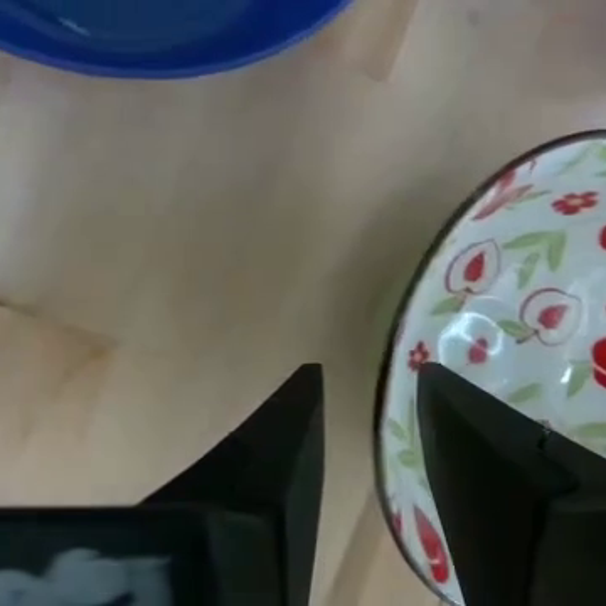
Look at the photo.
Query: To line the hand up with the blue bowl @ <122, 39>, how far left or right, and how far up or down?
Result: 2.4 inches left; 2.7 inches up
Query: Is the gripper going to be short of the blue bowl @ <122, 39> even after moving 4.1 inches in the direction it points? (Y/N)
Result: N
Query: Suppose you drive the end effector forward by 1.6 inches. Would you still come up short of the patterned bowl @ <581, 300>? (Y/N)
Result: Y
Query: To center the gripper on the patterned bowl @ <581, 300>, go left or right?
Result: Right
